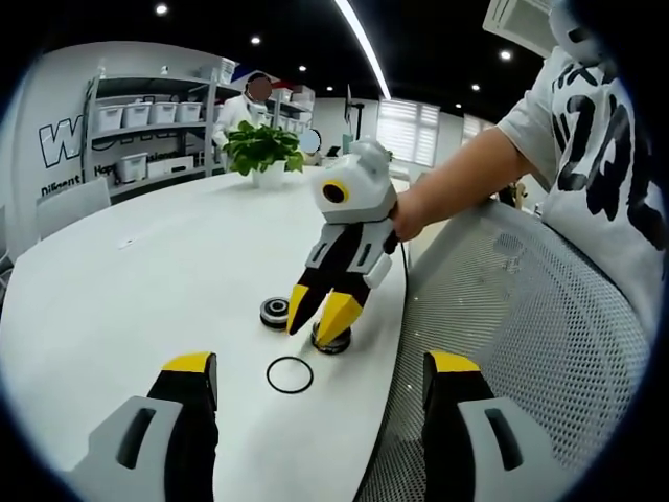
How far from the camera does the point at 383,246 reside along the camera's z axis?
19.9 centimetres

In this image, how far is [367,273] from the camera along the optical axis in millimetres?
187

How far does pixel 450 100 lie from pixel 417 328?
5.73 metres

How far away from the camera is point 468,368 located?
79 millimetres

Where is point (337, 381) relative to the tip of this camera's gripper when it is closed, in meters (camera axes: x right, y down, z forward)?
(0.004, 0.062, 0.072)

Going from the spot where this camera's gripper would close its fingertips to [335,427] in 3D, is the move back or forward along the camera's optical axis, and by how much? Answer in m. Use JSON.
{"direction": "forward", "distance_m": 0.029}

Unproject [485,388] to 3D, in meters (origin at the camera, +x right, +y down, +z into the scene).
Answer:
(0.066, 0.056, 0.063)

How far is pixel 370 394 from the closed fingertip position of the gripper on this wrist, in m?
0.10

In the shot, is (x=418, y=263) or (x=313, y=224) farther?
(x=313, y=224)

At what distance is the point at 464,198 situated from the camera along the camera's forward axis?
0.26m

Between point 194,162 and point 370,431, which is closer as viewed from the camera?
point 370,431

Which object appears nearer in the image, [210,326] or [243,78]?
[210,326]

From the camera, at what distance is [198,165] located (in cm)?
228.8

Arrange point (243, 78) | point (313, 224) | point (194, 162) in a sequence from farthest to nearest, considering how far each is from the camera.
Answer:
point (243, 78) → point (194, 162) → point (313, 224)

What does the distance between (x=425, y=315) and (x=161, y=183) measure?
113.22 inches

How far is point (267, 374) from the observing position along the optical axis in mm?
184

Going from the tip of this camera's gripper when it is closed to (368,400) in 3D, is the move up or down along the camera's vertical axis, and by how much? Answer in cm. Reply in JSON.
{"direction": "down", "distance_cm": 7.4}

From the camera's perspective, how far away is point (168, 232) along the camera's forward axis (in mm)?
436

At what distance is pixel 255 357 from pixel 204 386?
0.14 metres

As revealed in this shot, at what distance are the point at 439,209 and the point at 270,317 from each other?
0.825ft

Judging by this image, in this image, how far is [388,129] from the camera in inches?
188.16

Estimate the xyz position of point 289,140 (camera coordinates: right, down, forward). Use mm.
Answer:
(-170, -483, 835)

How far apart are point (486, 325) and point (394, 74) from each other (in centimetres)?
516.2

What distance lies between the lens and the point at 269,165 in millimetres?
850

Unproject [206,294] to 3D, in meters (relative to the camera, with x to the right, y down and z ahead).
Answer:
(-0.172, 0.054, 0.274)

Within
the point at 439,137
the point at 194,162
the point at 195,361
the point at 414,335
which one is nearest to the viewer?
the point at 195,361

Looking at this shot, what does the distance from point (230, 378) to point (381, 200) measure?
0.22 metres
